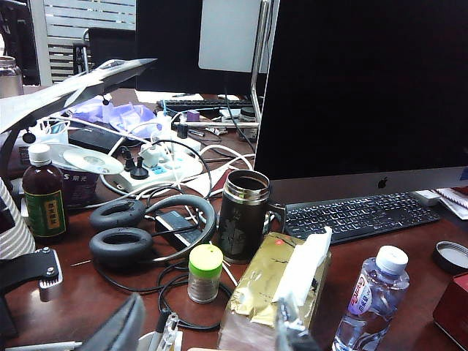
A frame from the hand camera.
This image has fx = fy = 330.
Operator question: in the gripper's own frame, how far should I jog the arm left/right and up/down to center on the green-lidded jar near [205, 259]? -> The gripper should go 4.5 cm to the left and 28.5 cm down.
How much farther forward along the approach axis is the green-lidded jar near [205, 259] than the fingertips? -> 29.2 cm ahead.
